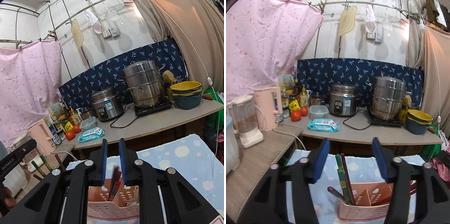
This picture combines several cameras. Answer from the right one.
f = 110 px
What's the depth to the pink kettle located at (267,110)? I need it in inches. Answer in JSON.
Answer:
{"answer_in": 18.0}
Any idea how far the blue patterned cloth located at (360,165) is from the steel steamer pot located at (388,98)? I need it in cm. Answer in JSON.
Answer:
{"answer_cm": 51.2}
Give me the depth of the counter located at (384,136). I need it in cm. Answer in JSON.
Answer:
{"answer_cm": 65.7}
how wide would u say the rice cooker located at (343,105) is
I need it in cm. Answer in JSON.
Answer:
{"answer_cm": 22.1}
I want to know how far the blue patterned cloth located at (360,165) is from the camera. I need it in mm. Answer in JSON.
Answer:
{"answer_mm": 426}
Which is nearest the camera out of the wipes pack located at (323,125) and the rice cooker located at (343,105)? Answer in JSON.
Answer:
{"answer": "wipes pack"}
